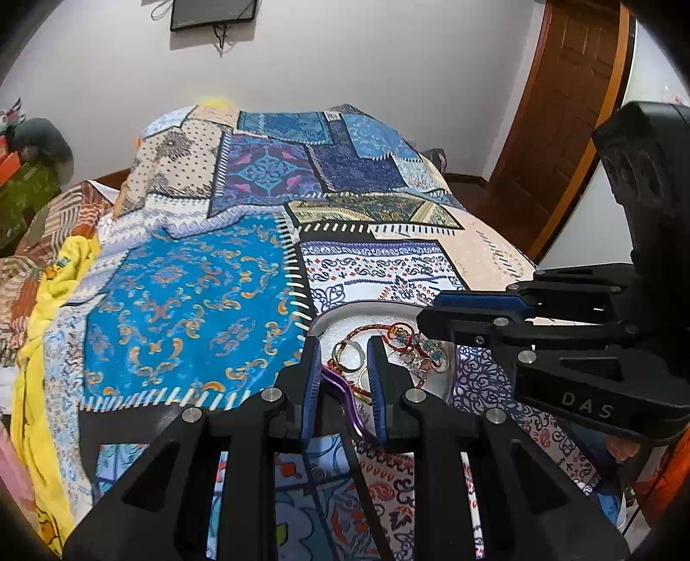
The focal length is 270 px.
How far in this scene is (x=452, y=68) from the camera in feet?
3.850

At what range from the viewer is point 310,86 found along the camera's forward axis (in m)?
1.105

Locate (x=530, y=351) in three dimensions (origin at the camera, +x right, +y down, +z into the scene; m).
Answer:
(0.064, 0.025, 0.073)

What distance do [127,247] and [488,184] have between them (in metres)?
2.367

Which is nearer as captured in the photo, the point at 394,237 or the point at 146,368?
the point at 146,368

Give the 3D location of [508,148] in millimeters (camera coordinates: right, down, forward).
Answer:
(1282, -1025, 1619)

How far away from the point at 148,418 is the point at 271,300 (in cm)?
13.7

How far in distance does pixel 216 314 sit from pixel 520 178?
2109 mm

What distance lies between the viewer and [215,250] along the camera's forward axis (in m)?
0.260

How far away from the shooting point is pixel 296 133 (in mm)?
626

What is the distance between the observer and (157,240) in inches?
10.84

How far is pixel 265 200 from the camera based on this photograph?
0.399 metres

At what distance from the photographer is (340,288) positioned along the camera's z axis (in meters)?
0.228

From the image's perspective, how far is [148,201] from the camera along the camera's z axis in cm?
32.9

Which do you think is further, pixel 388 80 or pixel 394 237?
pixel 388 80

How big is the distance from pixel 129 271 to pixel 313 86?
1338 mm

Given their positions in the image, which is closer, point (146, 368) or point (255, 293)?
point (146, 368)

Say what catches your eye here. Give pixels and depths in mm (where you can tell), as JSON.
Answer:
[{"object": "brown wooden door", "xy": [573, 86]}, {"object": "red beaded cord bracelet", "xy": [388, 330]}, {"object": "white wall", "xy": [345, 56], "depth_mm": 1017}]
